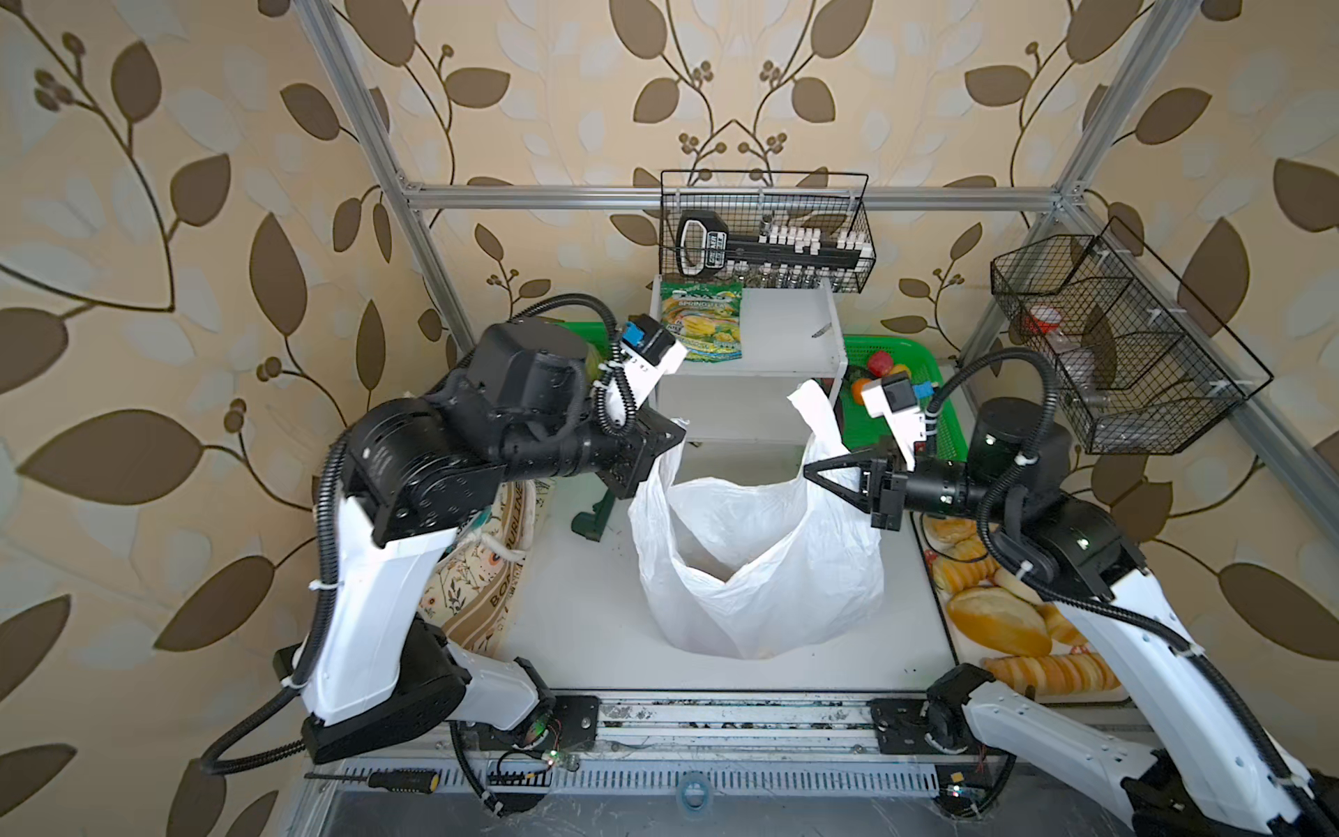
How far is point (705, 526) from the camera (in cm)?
67.0
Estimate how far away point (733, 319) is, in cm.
79.6
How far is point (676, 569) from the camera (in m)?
0.590
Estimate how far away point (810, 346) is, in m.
0.782
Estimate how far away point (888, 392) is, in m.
0.497
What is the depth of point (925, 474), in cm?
50.2
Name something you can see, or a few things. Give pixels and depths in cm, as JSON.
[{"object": "white plastic grocery bag", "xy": [741, 567], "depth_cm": 57.6}, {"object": "white two-tier shelf", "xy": [786, 329], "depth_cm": 81.5}, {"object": "yellow green snack bag", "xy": [706, 320], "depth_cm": 78.3}, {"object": "black bread tray", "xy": [1004, 627], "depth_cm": 77.9}]
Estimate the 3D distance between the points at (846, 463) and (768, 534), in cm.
14.6
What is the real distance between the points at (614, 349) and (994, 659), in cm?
80.0
